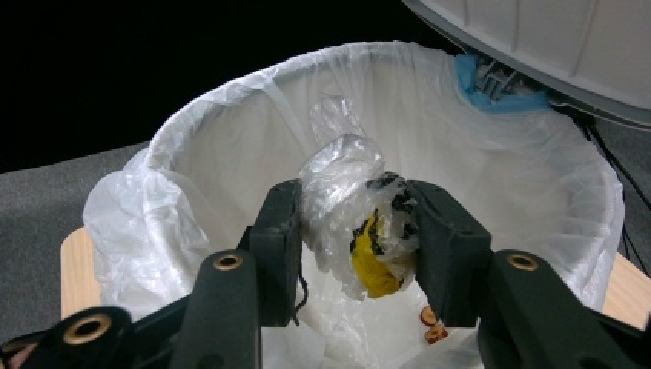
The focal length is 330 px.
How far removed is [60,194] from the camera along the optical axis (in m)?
1.185

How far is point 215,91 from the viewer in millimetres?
191

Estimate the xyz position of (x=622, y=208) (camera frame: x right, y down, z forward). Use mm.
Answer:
(136, 11, 151)

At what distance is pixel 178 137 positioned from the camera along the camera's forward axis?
0.170m

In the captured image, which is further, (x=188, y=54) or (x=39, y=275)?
(x=39, y=275)

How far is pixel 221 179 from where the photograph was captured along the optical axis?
22.6 centimetres

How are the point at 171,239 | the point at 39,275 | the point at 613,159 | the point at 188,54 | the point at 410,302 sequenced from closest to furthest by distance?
the point at 171,239 < the point at 410,302 < the point at 188,54 < the point at 39,275 < the point at 613,159

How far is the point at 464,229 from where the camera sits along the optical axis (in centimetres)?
7.2

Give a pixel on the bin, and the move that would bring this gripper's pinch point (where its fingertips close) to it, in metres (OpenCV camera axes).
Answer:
(231, 108), offset (-0.064, -0.051, 0.084)

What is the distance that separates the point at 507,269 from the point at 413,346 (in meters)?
0.293

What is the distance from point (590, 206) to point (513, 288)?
0.400 ft

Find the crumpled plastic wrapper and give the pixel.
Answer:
(349, 223)

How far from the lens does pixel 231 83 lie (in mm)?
196

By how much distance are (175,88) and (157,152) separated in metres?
0.878

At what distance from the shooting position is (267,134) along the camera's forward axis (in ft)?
0.760

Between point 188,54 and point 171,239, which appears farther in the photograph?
point 188,54

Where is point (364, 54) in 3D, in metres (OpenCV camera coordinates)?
(0.027, -0.089, 0.230)

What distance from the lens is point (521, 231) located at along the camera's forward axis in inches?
7.85

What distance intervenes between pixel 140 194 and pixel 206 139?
0.202ft
